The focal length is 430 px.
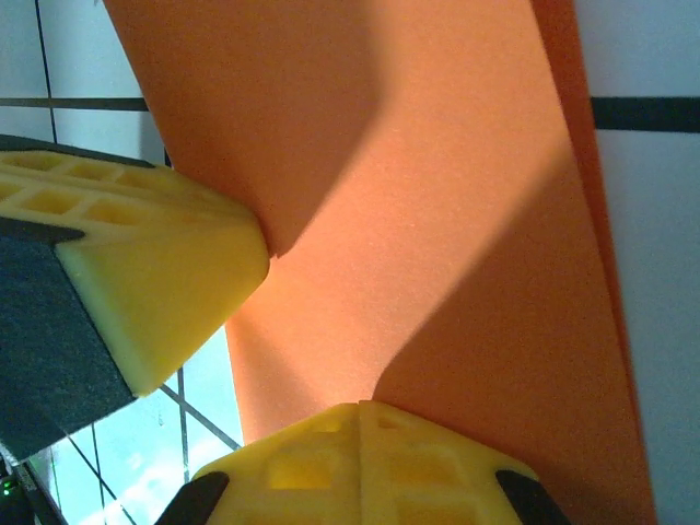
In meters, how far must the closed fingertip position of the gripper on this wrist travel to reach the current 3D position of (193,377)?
0.075

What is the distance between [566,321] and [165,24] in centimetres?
11.1

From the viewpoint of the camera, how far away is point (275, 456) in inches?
2.75

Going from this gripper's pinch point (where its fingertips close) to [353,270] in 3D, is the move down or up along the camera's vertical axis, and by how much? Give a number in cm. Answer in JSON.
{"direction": "up", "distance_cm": 3.4}

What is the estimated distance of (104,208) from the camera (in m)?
0.086

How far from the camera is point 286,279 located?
0.327ft

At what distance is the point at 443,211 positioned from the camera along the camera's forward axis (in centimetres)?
7.0

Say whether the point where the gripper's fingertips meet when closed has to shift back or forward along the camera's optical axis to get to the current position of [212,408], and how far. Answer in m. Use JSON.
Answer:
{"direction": "forward", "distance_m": 0.047}

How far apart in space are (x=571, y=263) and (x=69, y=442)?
0.324 m

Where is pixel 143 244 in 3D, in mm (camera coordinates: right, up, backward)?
(-37, 4, -76)

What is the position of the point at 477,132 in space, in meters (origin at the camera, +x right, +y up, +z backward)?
(0.019, 0.020, -0.064)

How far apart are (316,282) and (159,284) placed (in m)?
0.031

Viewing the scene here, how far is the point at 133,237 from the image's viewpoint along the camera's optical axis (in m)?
0.076

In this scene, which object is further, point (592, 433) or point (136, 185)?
point (136, 185)

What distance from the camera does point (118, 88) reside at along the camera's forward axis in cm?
14.1

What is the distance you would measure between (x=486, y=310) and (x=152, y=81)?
0.104 meters

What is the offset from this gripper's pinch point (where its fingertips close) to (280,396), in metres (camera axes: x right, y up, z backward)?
(-0.020, 0.001, -0.018)

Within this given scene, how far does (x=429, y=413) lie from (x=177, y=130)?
0.094 meters

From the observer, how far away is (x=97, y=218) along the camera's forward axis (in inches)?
3.30

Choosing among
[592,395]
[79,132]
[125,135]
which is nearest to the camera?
[592,395]

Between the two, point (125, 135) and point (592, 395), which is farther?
point (125, 135)

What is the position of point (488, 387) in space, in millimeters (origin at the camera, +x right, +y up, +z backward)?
(23, -20, -72)

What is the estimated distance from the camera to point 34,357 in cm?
7.7

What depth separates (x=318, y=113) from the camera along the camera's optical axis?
0.082 meters

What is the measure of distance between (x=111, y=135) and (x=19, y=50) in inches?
3.84

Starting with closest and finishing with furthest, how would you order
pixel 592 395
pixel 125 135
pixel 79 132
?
1. pixel 592 395
2. pixel 125 135
3. pixel 79 132

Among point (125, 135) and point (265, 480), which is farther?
point (125, 135)
